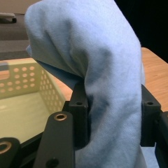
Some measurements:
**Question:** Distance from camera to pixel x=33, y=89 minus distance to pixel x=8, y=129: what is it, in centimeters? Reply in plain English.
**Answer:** Along the depth axis, pixel x=33, y=89 lies beyond pixel x=8, y=129 by 7.2 cm.

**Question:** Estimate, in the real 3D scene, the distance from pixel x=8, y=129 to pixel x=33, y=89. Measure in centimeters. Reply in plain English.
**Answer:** Measured point to point, pixel x=8, y=129 and pixel x=33, y=89 are 10.2 cm apart.

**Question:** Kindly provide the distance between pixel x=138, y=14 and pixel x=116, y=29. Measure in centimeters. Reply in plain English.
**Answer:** Measured point to point, pixel x=138, y=14 and pixel x=116, y=29 are 163.6 cm apart.

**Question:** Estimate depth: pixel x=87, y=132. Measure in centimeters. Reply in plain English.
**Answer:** Measured from the camera, pixel x=87, y=132 is 8.1 cm away.

